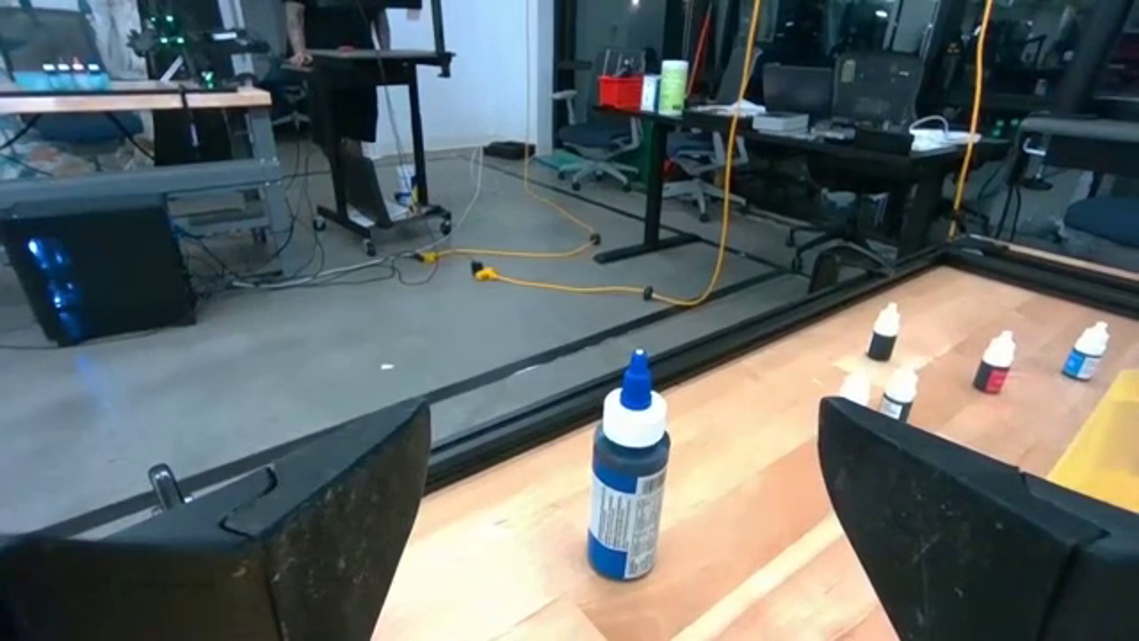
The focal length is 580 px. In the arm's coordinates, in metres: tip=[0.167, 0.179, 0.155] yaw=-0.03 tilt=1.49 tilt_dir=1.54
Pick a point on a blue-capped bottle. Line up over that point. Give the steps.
Blue-capped bottle: at (630, 442)
Going straight down, the gripper lands: below the picture
Offset right in the picture ≈ 0.018 m
Offset up in the picture ≈ 0.111 m
Picture right, in the arm's axes = (cos(yaw), sin(yaw)) = (cos(-0.03), sin(-0.03)) = (1.000, -0.030)
Picture up, in the arm's axes = (-sin(yaw), cos(yaw)) = (0.030, 1.000)
Move = offset right × picture right + offset up × picture up = 0.018 × (1.000, -0.030) + 0.111 × (0.030, 1.000) = (0.021, 0.110) m
Target = tip + move = (0.167, 0.179) + (0.021, 0.110) = (0.188, 0.289) m
Length of the move = √(0.021² + 0.110²) = 0.112 m
Already lined up (within 0.02 m)? 0.112 ≥ 0.02, so no
